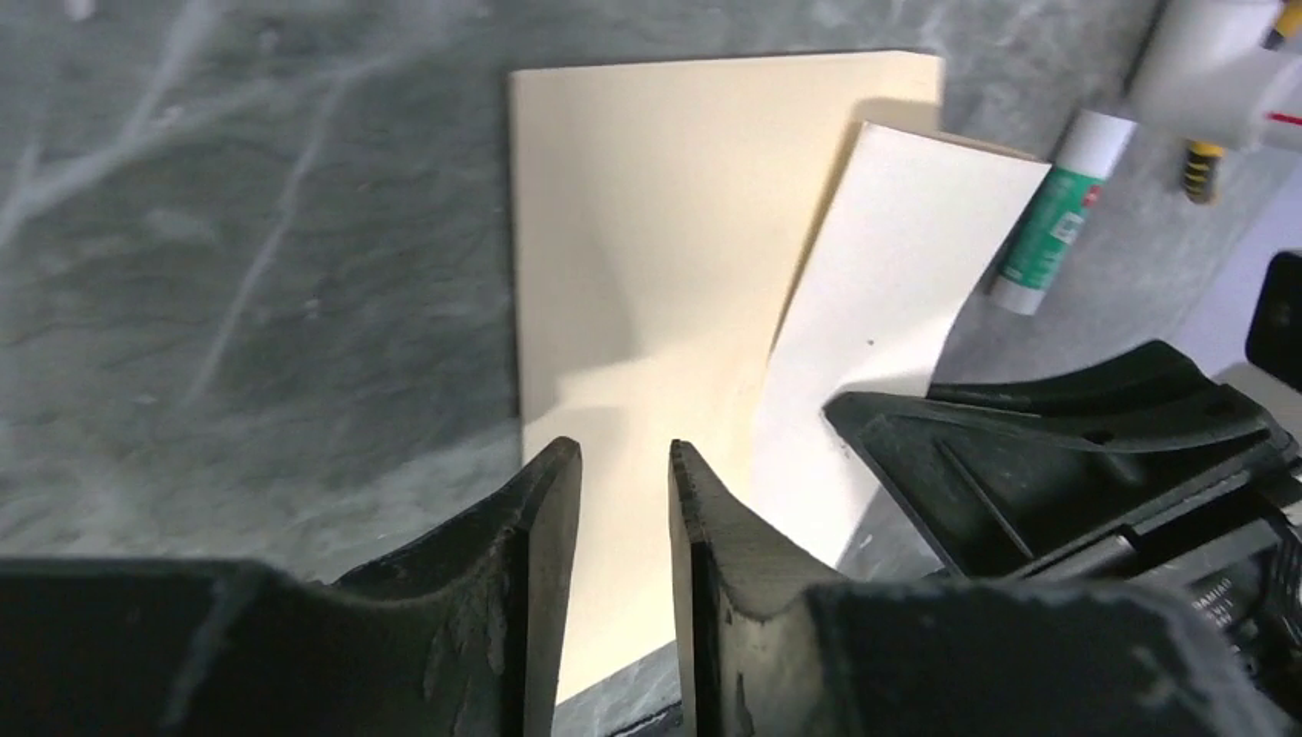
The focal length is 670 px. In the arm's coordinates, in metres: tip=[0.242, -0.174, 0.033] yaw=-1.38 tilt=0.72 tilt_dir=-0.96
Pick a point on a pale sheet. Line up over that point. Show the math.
Pale sheet: pixel (676, 154)
Spot straight below the gripper: (562, 396)
Gap right in the image ≈ 0.032 m
Gap up in the image ≈ 0.055 m
Image right, in the arm's axes = (cos(yaw), sin(yaw)) = (cos(-1.38), sin(-1.38)) = (0.190, -0.982)
Image up, in the arm's axes = (-sin(yaw), cos(yaw)) = (0.982, 0.190)
Move = gap right × image right + gap up × image up = 0.032 × (0.190, -0.982) + 0.055 × (0.982, 0.190) = (0.060, -0.021) m
New position = tip + move = (0.242, -0.174) + (0.060, -0.021) = (0.302, -0.195) m
Length of the move = √(0.060² + (-0.021)²) = 0.064 m
Lined up to begin with (within 0.02 m)? 0.064 ≥ 0.02, so no
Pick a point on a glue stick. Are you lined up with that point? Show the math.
Glue stick: pixel (1097, 142)
Spot straight below the gripper: (562, 396)
Gap right in the image ≈ 0.223 m
Gap up in the image ≈ 0.030 m
Image right, in the arm's axes = (cos(yaw), sin(yaw)) = (cos(-1.38), sin(-1.38)) = (0.190, -0.982)
Image up, in the arm's axes = (-sin(yaw), cos(yaw)) = (0.982, 0.190)
Move = gap right × image right + gap up × image up = 0.223 × (0.190, -0.982) + 0.030 × (0.982, 0.190) = (0.072, -0.213) m
New position = tip + move = (0.242, -0.174) + (0.072, -0.213) = (0.314, -0.387) m
Length of the move = √(0.072² + (-0.213)²) = 0.225 m
Lined up (within 0.02 m)? 0.225 ≥ 0.02, so no
